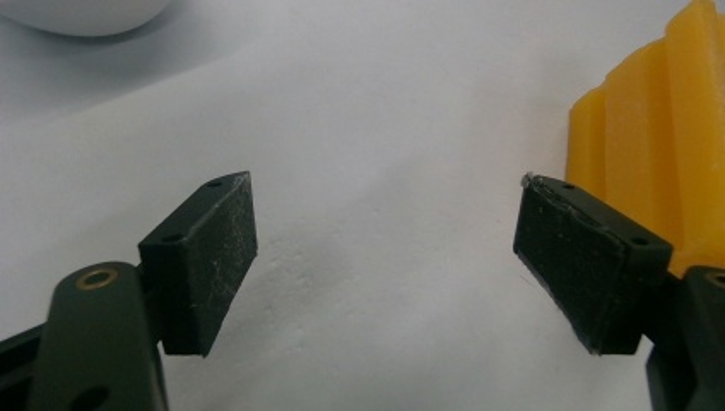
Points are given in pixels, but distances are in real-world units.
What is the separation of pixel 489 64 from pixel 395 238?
12.1 cm

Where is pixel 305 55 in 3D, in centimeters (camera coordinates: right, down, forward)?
(-2.9, -7.4, 18.4)

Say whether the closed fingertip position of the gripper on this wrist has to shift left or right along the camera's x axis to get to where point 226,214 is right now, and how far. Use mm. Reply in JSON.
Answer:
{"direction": "left", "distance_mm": 38}

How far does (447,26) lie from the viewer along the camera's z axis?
0.212 meters

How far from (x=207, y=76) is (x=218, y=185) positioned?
3.77 inches

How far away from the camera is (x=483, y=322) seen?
14.6cm

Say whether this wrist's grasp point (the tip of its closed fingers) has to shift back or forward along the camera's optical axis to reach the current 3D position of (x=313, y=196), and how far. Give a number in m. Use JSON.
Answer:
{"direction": "forward", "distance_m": 0.046}

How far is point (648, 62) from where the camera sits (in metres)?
0.157

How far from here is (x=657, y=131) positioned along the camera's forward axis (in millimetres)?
141

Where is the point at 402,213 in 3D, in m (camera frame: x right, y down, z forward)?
(0.017, 0.003, 0.159)

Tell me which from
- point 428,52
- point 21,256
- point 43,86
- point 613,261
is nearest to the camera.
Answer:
point 613,261

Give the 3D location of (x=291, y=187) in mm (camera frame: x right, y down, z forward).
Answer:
(-29, -8, 154)

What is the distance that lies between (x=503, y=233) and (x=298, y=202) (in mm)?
90

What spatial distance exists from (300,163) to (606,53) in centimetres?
20.6

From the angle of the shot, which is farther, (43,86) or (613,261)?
(43,86)

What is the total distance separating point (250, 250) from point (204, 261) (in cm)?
2.7

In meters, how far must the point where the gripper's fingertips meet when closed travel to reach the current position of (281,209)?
0.056

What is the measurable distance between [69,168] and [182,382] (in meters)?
0.092

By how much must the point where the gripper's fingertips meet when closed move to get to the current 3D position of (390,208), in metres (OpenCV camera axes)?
(0.007, 0.006, 0.051)

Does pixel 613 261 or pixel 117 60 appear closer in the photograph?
pixel 613 261

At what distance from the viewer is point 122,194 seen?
141 mm

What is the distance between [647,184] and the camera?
0.446ft

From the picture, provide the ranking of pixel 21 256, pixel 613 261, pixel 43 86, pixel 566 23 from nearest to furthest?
pixel 613 261
pixel 21 256
pixel 43 86
pixel 566 23

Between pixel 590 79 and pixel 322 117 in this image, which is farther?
pixel 590 79

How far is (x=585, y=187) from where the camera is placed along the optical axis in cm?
17.0

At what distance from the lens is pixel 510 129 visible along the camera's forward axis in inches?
7.48

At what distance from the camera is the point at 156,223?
139 millimetres
